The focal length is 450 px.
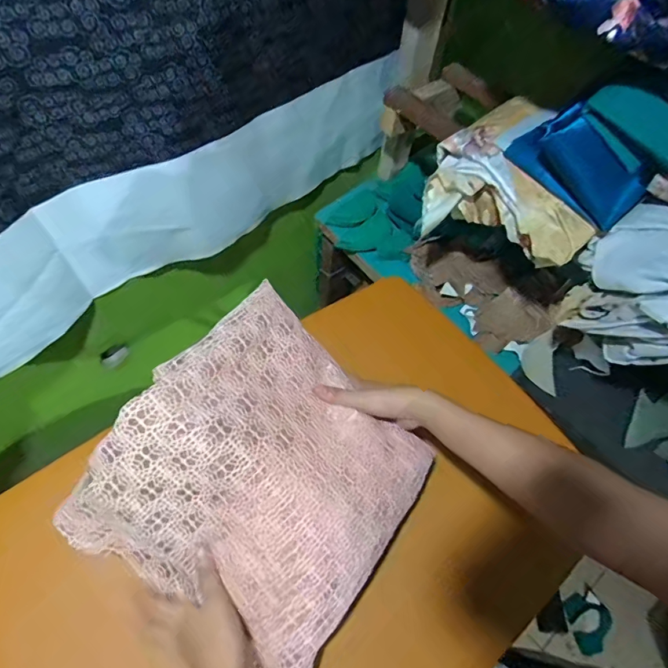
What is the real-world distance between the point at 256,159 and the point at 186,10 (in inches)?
11.43

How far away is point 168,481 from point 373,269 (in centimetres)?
61.7

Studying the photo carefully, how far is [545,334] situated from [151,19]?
0.771 meters

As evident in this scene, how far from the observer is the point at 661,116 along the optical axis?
1.656 ft

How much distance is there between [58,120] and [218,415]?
433 mm

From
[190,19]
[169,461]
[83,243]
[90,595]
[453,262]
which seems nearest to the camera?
[169,461]

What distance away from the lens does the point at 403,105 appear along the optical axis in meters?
0.764

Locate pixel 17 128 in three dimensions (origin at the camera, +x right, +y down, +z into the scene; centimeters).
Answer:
(-38.0, -24.6, 51.2)

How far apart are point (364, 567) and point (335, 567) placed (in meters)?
0.038

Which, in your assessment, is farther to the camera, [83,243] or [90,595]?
[83,243]

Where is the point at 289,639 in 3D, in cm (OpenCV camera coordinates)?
(-4.2, 28.5, 42.6)

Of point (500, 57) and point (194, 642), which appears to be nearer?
point (194, 642)

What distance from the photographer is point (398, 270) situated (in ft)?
2.927

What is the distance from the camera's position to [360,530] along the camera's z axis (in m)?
0.456

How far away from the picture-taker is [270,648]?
426mm

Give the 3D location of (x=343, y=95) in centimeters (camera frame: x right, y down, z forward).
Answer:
(1.8, -45.4, 83.0)

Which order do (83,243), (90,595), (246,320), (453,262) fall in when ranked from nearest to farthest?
(246,320), (90,595), (83,243), (453,262)

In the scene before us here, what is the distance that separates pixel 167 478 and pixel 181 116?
493 millimetres

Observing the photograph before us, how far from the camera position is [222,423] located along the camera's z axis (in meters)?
0.413

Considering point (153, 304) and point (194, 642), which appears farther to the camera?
point (153, 304)

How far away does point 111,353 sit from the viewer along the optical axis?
99.2 centimetres

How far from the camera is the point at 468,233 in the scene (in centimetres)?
88.6

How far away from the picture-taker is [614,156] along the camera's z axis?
1.758 feet
